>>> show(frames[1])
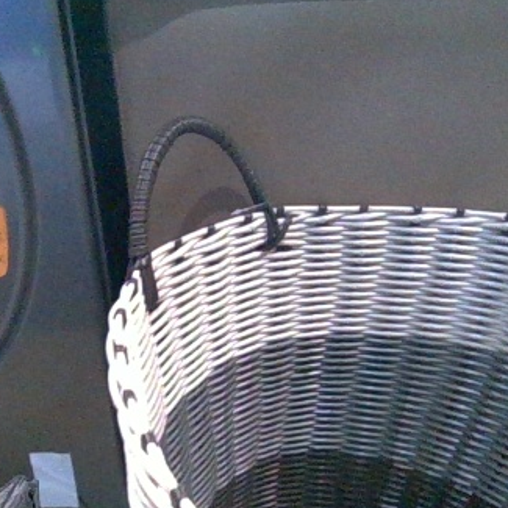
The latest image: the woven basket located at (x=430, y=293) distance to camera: 46.2 cm
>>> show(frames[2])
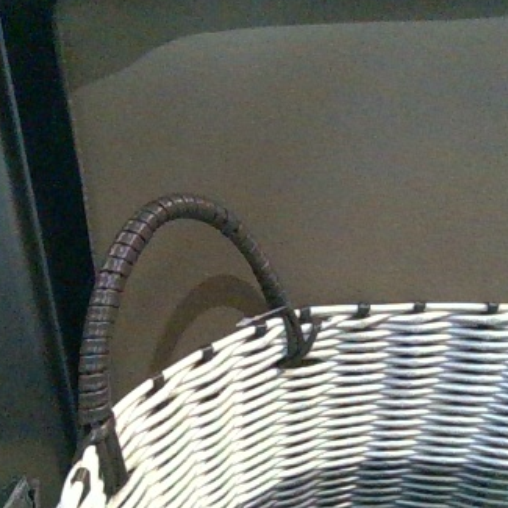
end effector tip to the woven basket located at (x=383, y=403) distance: 30.2 cm
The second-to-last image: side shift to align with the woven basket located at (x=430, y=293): 14.2 cm to the right
